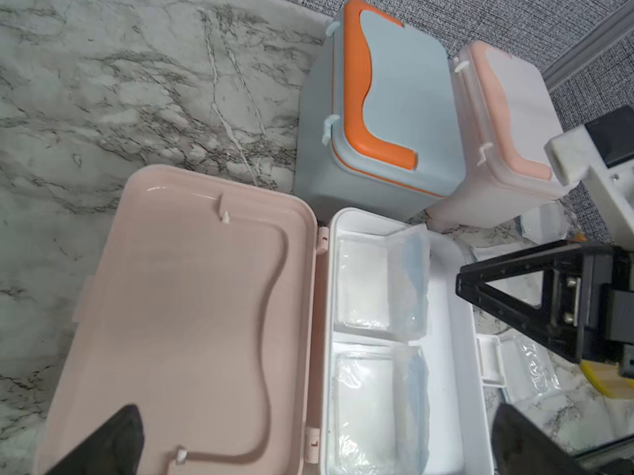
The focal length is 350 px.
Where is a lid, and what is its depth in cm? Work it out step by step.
Pixel: (192, 331)
Opposite edges: (81, 319), (307, 374)
Span in pixels = sqrt((307 - 81)**2 + (374 - 319)**2) = 233 px
Physical span ~ 16.2 cm
Depth = focal length * physical span / span in pixels = 350 * 16.2 / 233 = 24.3 cm
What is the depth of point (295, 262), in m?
0.304
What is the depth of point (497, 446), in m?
0.090
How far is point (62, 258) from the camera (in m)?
0.324
